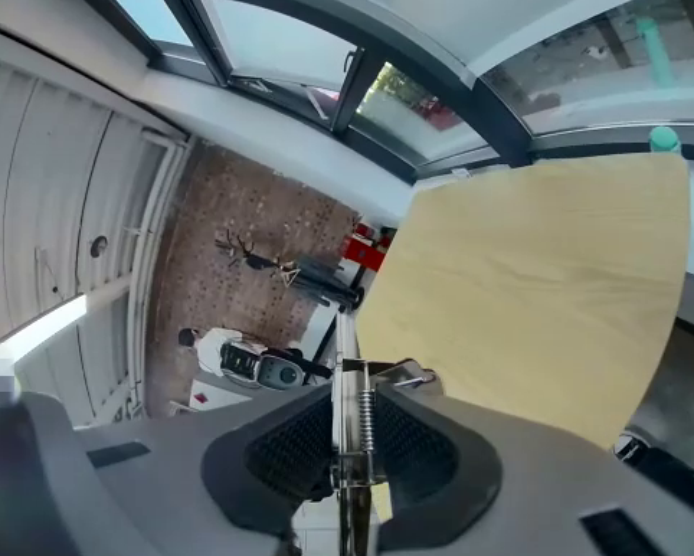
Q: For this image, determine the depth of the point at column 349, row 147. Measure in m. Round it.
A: About 1.45 m.
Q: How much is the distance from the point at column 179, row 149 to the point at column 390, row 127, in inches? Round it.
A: About 89 in.
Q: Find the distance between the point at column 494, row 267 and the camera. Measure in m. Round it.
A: About 0.29 m.
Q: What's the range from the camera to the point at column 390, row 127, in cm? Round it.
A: About 133 cm.
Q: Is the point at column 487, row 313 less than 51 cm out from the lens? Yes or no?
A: Yes.
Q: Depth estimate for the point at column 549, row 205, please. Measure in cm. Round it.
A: About 22 cm.
